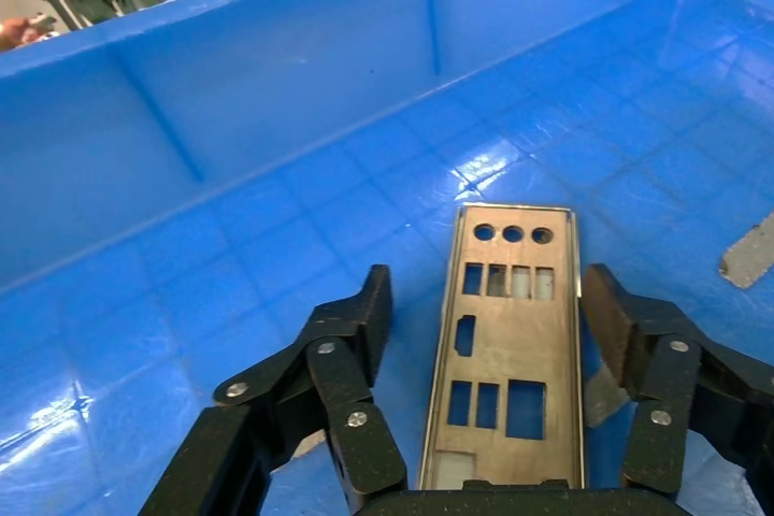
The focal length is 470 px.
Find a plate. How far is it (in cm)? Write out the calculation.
Pixel: (503, 345)
Edges: (439, 346), (580, 344)
Size in the image = √((580 - 439)² + (346 - 344)²) = 141 px
True size ≈ 5.5 cm
Depth = focal length × true size / size in the image = 470 × 5.5 / 141 = 18.3 cm
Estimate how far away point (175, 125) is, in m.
0.223
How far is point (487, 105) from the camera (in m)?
0.287
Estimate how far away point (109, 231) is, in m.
0.239
